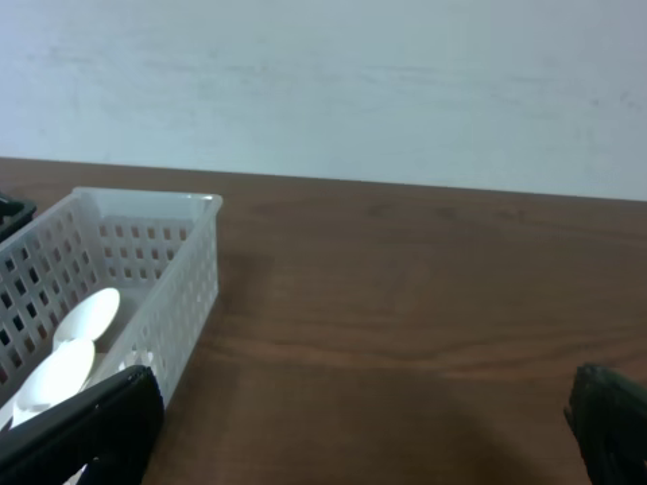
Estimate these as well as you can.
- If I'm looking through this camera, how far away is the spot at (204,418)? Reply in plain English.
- The range from the camera to the spot at (204,418) is 287 millimetres.
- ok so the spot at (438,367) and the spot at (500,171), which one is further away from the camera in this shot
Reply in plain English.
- Of the pair the spot at (438,367) and the spot at (500,171), the one farther out is the spot at (500,171).
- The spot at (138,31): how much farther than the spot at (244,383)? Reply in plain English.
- The range offset of the spot at (138,31) beyond the spot at (244,383) is 234 millimetres.
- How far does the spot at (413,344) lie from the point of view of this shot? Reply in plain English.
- Looking through the camera, the spot at (413,344) is about 343 millimetres away.
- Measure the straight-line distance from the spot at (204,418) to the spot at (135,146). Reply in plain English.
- A string stretched from the spot at (204,418) to the spot at (135,146) would measure 462 millimetres.
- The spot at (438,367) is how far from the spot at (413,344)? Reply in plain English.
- The distance separating the spot at (413,344) and the spot at (438,367) is roughly 28 millimetres.
